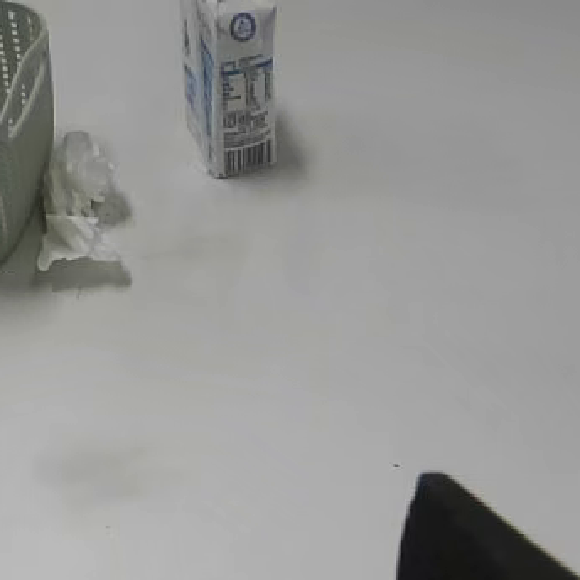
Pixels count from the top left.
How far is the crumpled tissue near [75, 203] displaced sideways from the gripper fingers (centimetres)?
6.2 cm to the left.
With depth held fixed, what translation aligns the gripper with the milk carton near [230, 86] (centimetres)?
2.6 cm to the right, 2.9 cm up.
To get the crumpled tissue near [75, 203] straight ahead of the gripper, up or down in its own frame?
Down.
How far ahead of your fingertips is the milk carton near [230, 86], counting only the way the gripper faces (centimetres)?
37.5 cm.
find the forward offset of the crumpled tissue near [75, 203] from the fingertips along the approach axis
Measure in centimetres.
37.1 cm.
